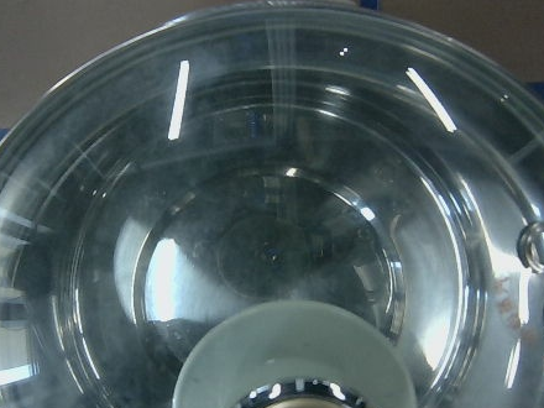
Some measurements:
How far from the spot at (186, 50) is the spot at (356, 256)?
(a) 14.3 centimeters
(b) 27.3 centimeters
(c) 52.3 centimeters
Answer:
a
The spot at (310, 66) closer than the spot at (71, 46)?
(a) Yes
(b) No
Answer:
a
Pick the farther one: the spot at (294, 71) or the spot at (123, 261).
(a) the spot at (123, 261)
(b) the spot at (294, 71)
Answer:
a
